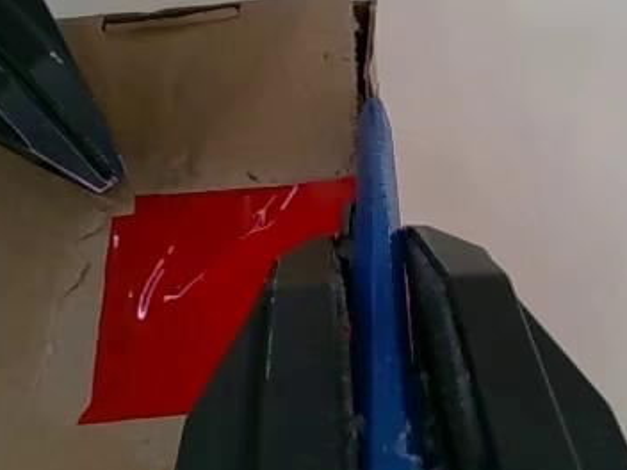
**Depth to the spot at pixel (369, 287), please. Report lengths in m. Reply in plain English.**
Relative to the camera, the spot at pixel (369, 287) sits at a depth of 0.078 metres.

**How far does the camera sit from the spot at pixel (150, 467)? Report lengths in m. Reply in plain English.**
The camera sees the spot at pixel (150, 467) at a depth of 0.130 metres.

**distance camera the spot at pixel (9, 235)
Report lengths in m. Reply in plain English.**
The camera is separated from the spot at pixel (9, 235) by 0.152 metres.

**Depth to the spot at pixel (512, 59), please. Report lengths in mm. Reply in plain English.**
The distance from the camera to the spot at pixel (512, 59) is 216 millimetres.

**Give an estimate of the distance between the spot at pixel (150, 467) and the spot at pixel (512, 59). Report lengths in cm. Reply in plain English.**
Measured in 3D, the distance from the spot at pixel (150, 467) to the spot at pixel (512, 59) is 15.9 centimetres.

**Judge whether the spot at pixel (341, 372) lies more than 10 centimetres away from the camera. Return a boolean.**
false

